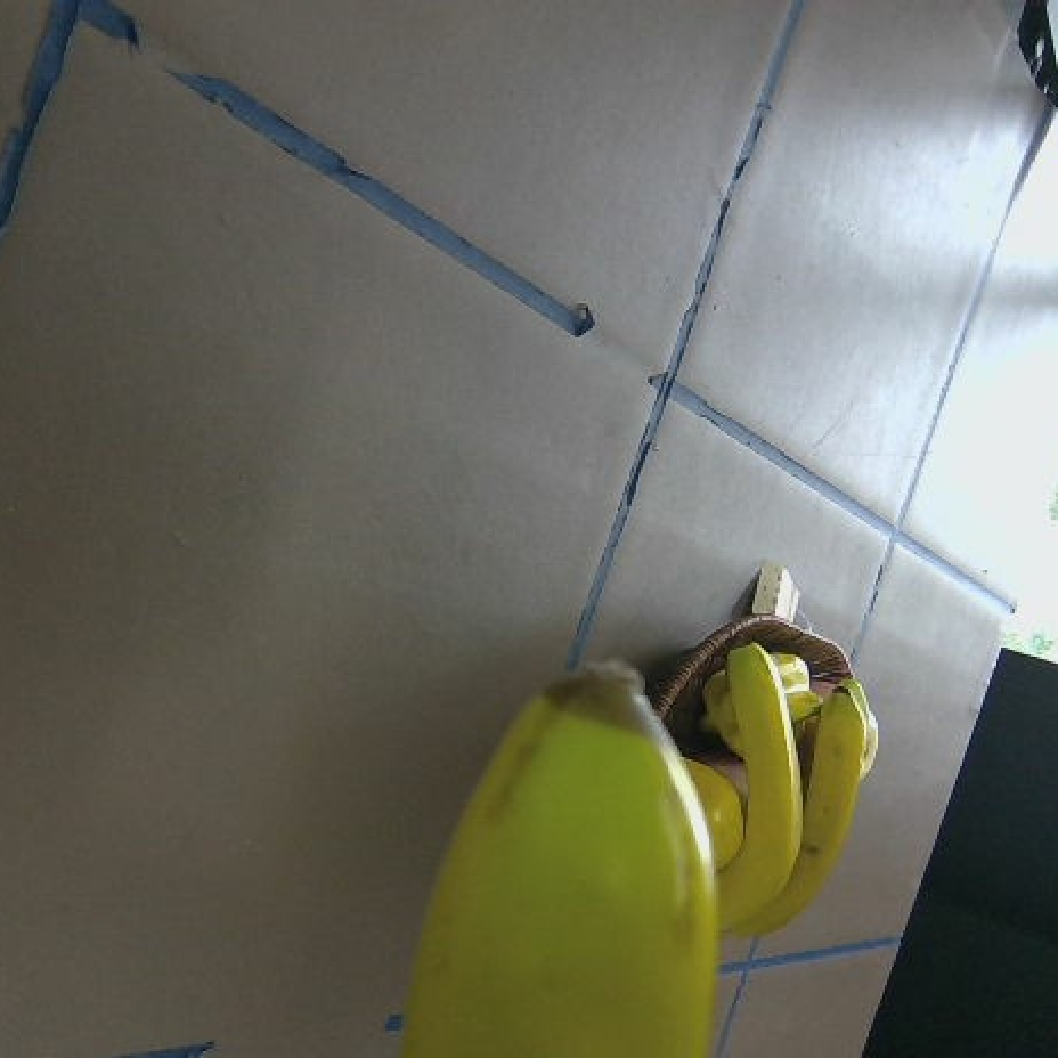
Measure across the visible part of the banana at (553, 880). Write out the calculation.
Physical span ~ 2.9 cm
Edges: (438, 880), (712, 880)
Apparent span = 712 - 438 = 274 px
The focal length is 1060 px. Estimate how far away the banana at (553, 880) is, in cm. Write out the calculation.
Depth = focal length * physical span / apparent span = 1060 * 2.9 / 274 = 11.2 cm
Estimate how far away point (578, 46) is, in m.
0.511
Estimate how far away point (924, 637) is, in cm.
102.9
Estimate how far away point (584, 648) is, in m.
0.635
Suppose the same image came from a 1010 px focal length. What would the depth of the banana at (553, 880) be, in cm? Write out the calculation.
Depth = focal length * physical span / apparent span = 1010 * 2.9 / 274 = 10.7 cm
